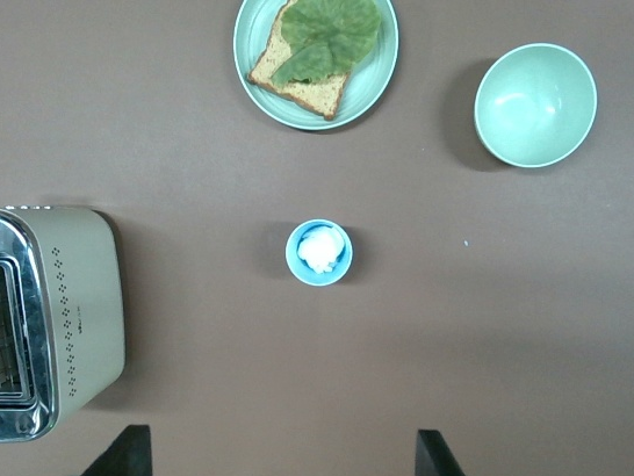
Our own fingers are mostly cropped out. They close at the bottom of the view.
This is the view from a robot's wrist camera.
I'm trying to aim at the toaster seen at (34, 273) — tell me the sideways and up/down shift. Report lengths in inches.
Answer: left: 10.8 inches and up: 1.8 inches
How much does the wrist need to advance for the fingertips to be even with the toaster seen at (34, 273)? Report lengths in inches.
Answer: 11.7 inches
